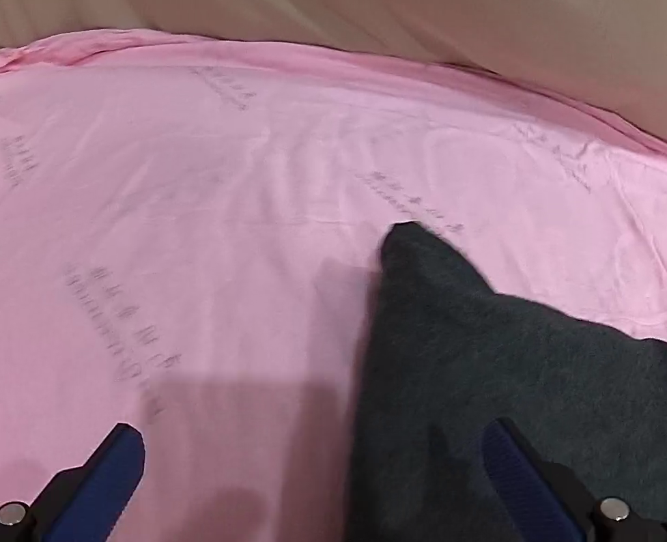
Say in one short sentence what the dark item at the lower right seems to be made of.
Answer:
It seems to be made of soft fabric.
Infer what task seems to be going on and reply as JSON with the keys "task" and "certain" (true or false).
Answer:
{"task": "handling or folding a piece of cloth", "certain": false}
Is the point at column 319, row 87 more in the foreground than the point at column 246, row 504? Write 1 for yes and 0 for no.
Answer:
0
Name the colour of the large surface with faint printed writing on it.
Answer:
Light pink
